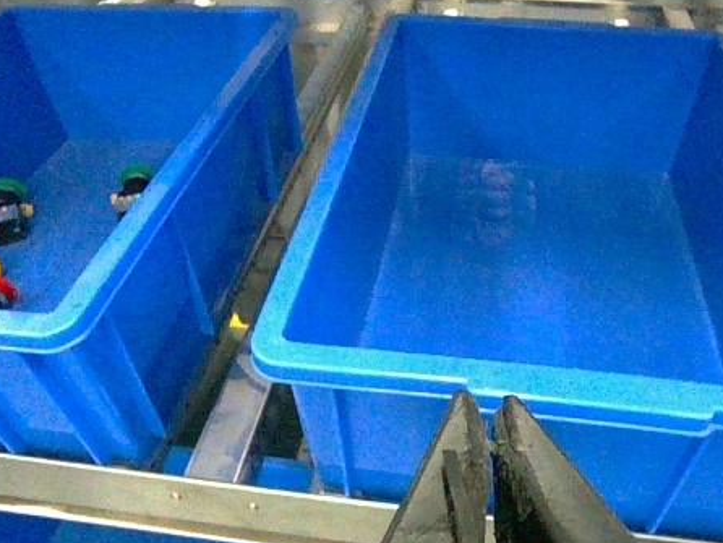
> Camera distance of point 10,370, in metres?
Its depth is about 0.408 metres.
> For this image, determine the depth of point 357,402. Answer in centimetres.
About 36.3 centimetres from the camera.
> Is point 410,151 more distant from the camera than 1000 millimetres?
No.
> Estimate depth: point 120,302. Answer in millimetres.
411 millimetres from the camera.
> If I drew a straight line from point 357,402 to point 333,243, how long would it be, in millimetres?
roughly 137 millimetres
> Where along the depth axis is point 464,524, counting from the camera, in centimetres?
That's 6.9 centimetres.
